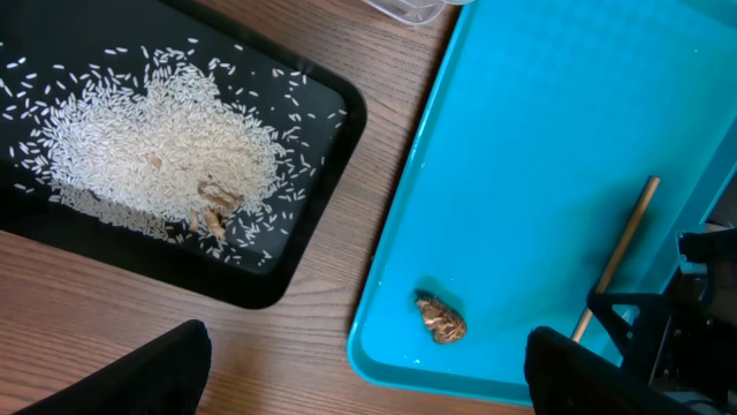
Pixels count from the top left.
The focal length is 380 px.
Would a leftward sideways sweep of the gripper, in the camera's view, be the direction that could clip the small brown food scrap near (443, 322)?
no
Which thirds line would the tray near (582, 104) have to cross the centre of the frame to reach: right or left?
left
